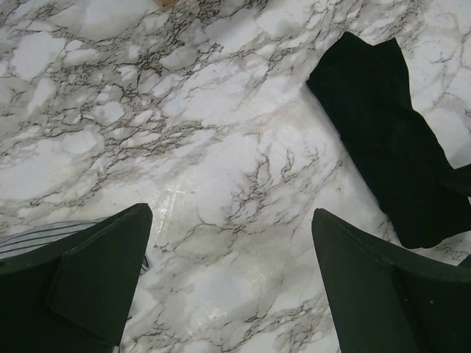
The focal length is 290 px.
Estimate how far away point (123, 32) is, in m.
0.30
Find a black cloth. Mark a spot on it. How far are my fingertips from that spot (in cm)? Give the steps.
Where the fingertips would meet: pixel (225, 216), depth: about 14.9 cm
Black cloth: pixel (358, 81), depth: about 29.5 cm
Forward = object depth - fingertip depth = 29.5 - 14.9 = 14.6 cm
Right of the fingertips: about 13.1 cm
Down from the fingertips: about -12.1 cm
Total distance = sqrt(forward^2 + right^2 + down^2) = sqrt(14.6^2 + 13.1^2 + (-12.1)^2) = 23.0 cm
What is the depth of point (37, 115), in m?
0.29
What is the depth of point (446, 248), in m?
0.32
